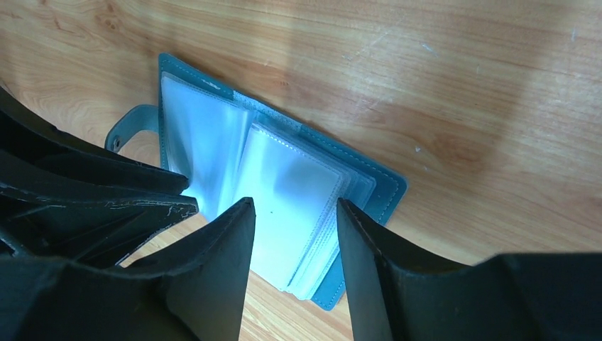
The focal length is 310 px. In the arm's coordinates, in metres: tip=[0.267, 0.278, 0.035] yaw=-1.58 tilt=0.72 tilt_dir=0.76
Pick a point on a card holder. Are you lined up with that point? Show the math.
Card holder: pixel (370, 185)
Spot straight below the gripper: (298, 196)
Offset right in the image: about 0.036 m
Offset up in the image: about 0.012 m
Image right, in the arm's axes = (cos(yaw), sin(yaw)) = (cos(-1.58), sin(-1.58)) = (-0.009, -1.000)
Image up, in the arm's axes = (-sin(yaw), cos(yaw)) = (1.000, -0.009)
Move = offset right * image right + offset up * image up = 0.036 * (-0.009, -1.000) + 0.012 * (1.000, -0.009) = (0.012, -0.036) m
Goal = tip + move = (0.267, 0.278) + (0.012, -0.036) = (0.279, 0.242) m
Distance to move = sqrt(0.012^2 + (-0.036)^2) = 0.038 m
Lined up (within 0.02 m)? 0.038 >= 0.02, so no
